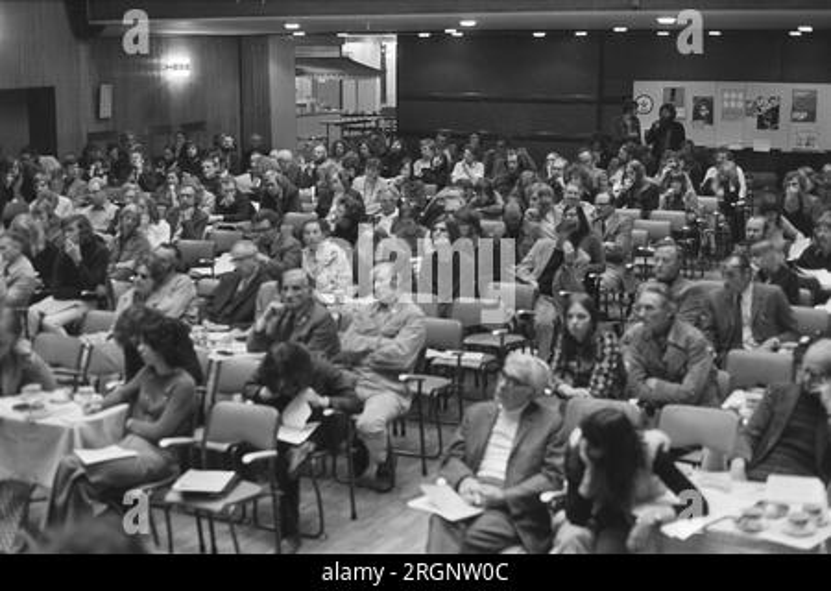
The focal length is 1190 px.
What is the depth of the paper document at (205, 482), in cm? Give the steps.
Opposite edges: (175, 481), (235, 483)
Actual size: about 30.6 cm
Apparent size = sqrt((235 - 175)^2 + (483 - 481)^2) = 60 px
Distance = focal length * actual size / apparent size = 1190 * 30.6 / 60 = 606.9 cm
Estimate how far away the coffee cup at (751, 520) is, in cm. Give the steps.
Opposite edges: (735, 521), (763, 521)
Actual size: about 11.4 cm
Apparent size = 763 - 735 = 28 px
Distance = focal length * actual size / apparent size = 1190 * 11.4 / 28 = 484.5 cm
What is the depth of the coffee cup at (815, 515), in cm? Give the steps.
Opposite edges: (803, 511), (830, 511)
Actual size: about 11.5 cm
Apparent size = 830 - 803 = 27 px
Distance = focal length * actual size / apparent size = 1190 * 11.5 / 27 = 506.9 cm
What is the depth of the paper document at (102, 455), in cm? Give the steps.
Opposite edges: (77, 458), (136, 451)
Actual size: about 30.8 cm
Apparent size = sqrt((136 - 77)^2 + (458 - 451)^2) = 59 px
Distance = focal length * actual size / apparent size = 1190 * 30.8 / 59 = 621.2 cm
